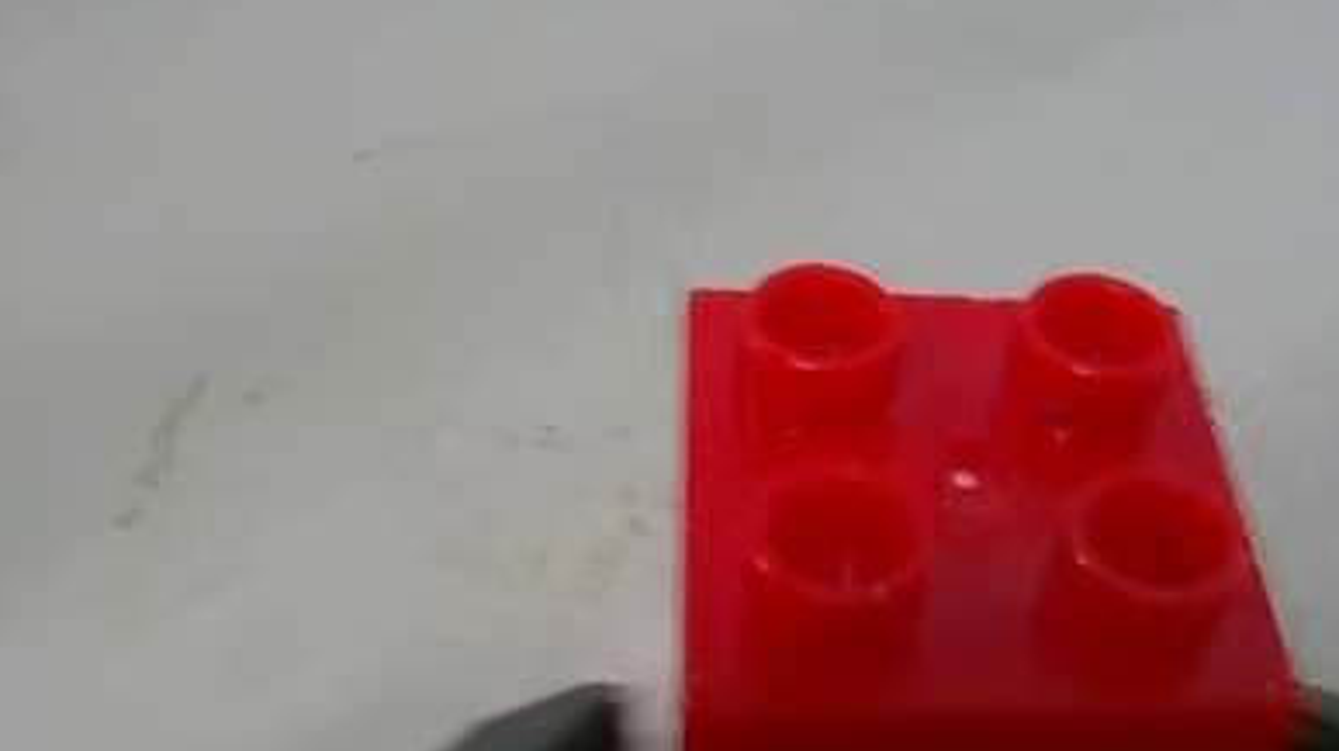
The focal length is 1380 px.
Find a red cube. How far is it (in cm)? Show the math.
Position in the image: (987, 669)
Edges: (686, 640), (1281, 640)
Span in pixels = 1281 - 686 = 595 px
Physical span ≈ 3.2 cm
Depth = focal length · physical span / span in pixels = 1380 · 3.2 / 595 = 7.4 cm
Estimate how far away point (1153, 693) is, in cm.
7.1
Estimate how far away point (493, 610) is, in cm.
11.5
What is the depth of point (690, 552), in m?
0.077
